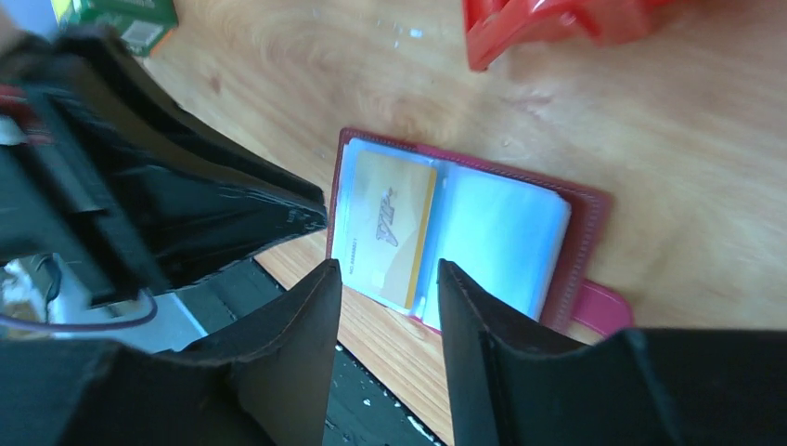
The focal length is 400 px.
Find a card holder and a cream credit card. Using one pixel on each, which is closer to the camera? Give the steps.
Card holder: pixel (572, 293), depth ≈ 18.7 cm
Cream credit card: pixel (392, 186), depth ≈ 23.0 cm
Comparison: 18.7 < 23.0
Answer: card holder
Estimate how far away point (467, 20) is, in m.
0.16
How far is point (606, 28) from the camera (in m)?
0.13
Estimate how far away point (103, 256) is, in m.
0.16
